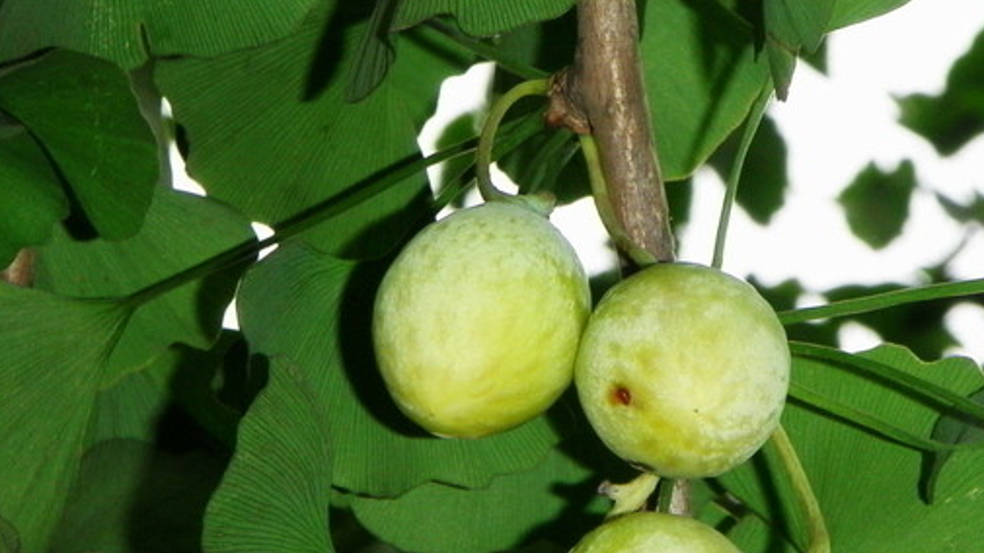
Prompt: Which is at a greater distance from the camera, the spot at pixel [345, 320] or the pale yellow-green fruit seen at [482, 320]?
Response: spot at pixel [345, 320]

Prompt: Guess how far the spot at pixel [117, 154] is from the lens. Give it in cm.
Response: 32.5

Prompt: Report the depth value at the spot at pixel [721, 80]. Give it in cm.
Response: 36.9

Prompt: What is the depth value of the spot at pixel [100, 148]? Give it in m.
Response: 0.324

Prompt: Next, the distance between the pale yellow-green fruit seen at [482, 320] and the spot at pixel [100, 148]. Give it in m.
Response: 0.057

